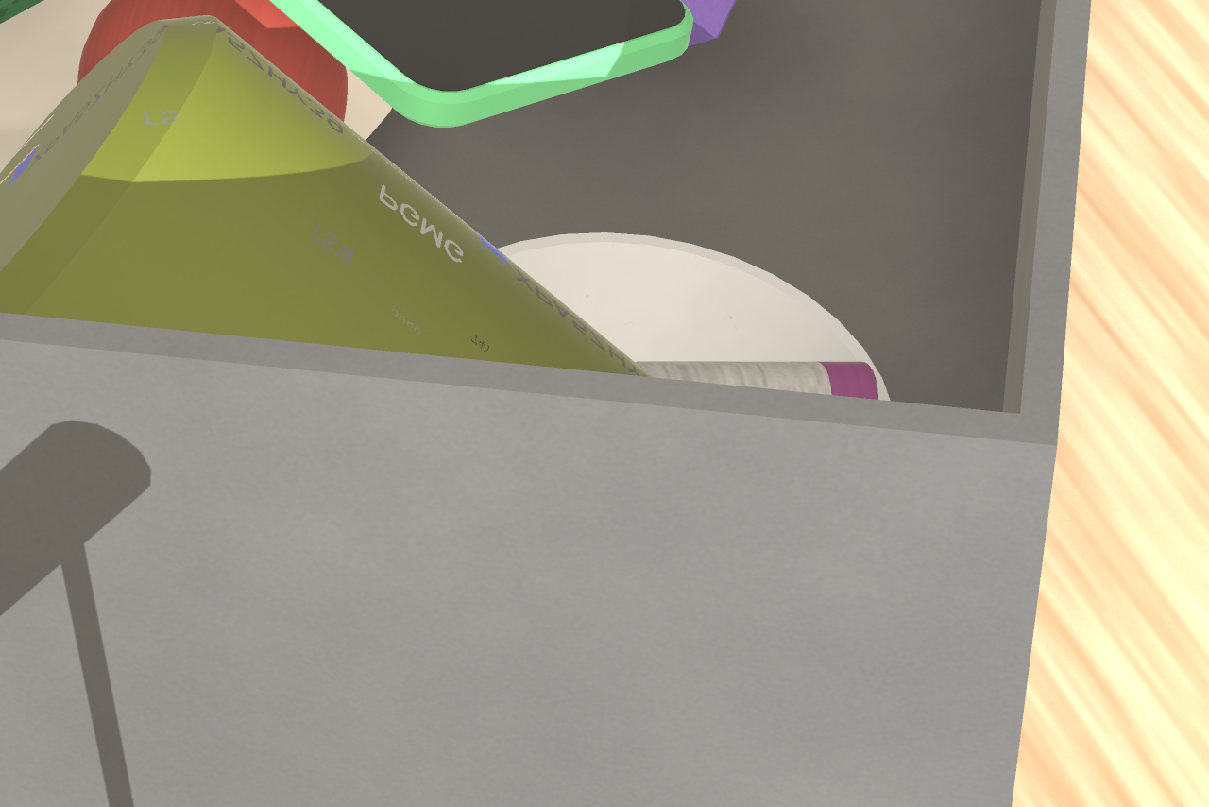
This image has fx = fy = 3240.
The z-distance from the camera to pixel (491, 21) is 0.629 m.
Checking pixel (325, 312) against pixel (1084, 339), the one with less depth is pixel (325, 312).
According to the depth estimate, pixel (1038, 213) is 0.413 m from the camera.
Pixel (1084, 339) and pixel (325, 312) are 0.253 m apart.
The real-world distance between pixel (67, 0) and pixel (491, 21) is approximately 0.157 m.
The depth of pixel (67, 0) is 0.748 m.
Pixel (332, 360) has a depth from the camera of 0.396 m.
